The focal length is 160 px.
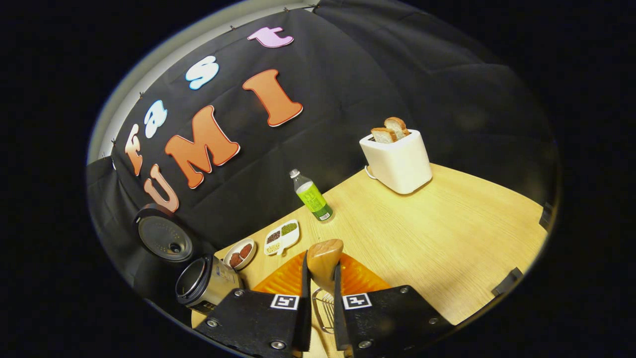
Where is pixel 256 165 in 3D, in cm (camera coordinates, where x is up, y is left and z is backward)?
(8.4, 27.1, -65.3)

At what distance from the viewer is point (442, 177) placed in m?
0.35

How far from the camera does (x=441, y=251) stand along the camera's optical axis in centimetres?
19.4

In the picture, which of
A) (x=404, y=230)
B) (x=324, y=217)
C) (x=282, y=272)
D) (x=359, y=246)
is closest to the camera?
(x=282, y=272)

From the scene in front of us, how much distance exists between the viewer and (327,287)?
0.357 feet

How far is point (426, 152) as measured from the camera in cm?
33.7

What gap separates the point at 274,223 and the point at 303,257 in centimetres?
64.5

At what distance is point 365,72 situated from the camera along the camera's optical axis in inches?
21.78

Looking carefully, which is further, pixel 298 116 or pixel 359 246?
pixel 298 116

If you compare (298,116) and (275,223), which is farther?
(275,223)

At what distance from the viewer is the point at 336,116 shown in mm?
629

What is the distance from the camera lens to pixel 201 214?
67.6cm

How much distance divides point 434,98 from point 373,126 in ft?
1.11

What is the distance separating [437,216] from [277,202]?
647 mm

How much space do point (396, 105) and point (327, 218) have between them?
2.220 feet

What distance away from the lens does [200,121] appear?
518 millimetres

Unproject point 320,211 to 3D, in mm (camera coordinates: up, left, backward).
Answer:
(-100, -5, -479)

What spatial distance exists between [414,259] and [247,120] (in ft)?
2.47

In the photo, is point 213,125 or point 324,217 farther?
point 213,125

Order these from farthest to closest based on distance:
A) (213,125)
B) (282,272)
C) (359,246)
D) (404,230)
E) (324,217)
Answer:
(213,125) > (324,217) > (359,246) > (404,230) > (282,272)

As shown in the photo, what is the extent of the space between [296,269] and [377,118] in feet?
2.44

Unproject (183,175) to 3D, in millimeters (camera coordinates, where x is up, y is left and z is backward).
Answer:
(44, 687, -583)

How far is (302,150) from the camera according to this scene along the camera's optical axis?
66.5 centimetres
